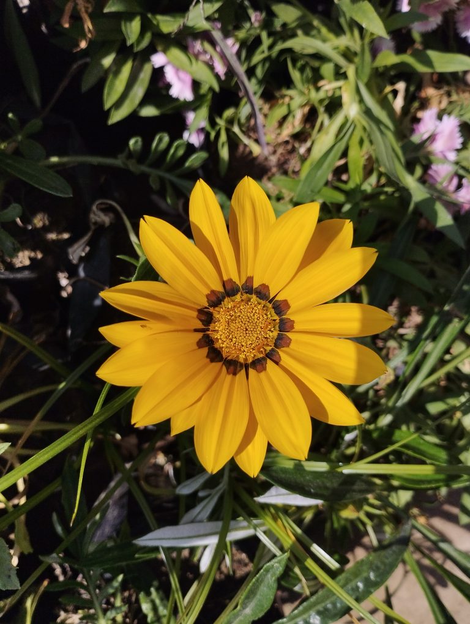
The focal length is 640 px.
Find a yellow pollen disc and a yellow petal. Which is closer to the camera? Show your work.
Yellow pollen disc: at (244, 328), depth ≈ 18.3 cm
Yellow petal: at (248, 222), depth ≈ 16.2 cm
Comparison: 16.2 < 18.3
Answer: yellow petal
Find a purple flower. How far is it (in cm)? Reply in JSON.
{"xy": [439, 134], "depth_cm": 22.0}
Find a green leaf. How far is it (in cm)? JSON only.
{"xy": [320, 484], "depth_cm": 18.9}
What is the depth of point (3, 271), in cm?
20.5
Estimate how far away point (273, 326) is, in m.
0.181
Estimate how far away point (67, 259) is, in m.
0.224
